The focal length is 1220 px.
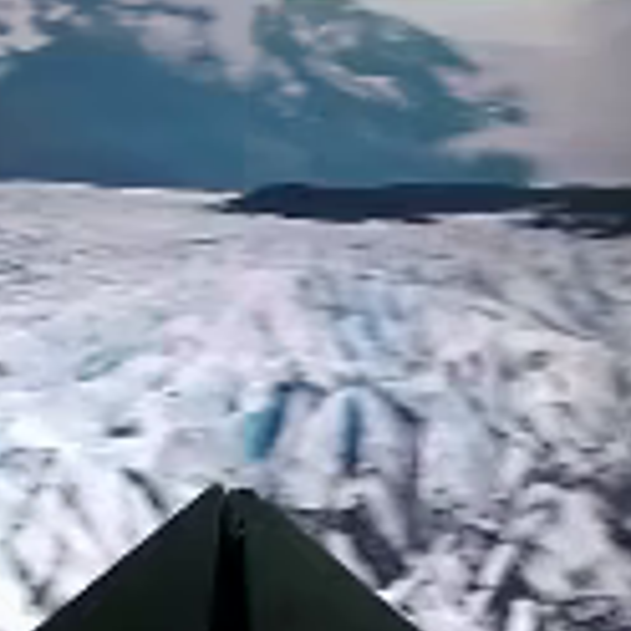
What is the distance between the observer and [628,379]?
0.743 meters

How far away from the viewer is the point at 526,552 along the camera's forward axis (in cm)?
65.7

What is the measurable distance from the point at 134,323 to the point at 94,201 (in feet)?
0.265

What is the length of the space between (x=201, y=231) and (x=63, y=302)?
0.096 m

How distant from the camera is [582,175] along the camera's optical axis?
811 mm

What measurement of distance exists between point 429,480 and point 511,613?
7.9 cm

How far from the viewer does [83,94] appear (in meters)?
0.705

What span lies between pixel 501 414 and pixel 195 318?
0.180 m

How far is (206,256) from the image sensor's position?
27.30 inches

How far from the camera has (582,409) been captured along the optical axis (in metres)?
0.720

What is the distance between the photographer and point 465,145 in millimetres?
791

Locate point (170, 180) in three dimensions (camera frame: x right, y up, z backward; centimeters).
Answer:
(-8.5, 8.0, -71.7)

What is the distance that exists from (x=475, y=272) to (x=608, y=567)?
19.0 centimetres

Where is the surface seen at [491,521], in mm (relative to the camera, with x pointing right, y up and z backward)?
(93, -110, -660)

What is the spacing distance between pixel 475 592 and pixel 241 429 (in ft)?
0.478

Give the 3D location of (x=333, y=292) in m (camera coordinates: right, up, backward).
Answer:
(0.010, 0.013, -0.709)

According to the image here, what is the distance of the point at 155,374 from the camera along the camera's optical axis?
0.643 metres

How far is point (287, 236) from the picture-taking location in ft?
2.362
